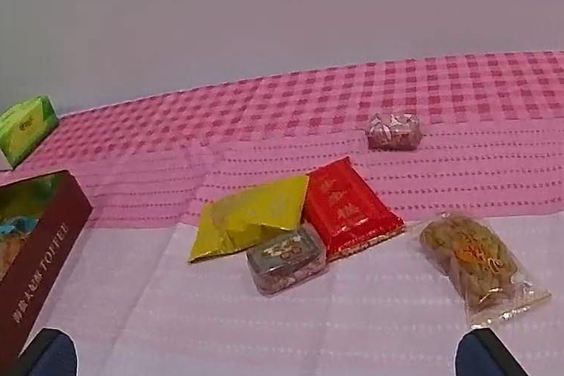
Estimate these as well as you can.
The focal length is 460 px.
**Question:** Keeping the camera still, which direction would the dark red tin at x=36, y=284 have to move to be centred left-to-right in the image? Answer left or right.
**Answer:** right

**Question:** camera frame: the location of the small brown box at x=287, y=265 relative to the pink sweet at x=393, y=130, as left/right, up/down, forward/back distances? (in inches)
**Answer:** left: 3.9, down: 4.2, back: 3.5

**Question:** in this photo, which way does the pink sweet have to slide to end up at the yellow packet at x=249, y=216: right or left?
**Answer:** left

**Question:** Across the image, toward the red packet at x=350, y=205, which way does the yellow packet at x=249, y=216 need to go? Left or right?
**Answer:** right

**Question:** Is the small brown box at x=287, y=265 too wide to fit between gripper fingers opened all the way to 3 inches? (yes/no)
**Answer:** no

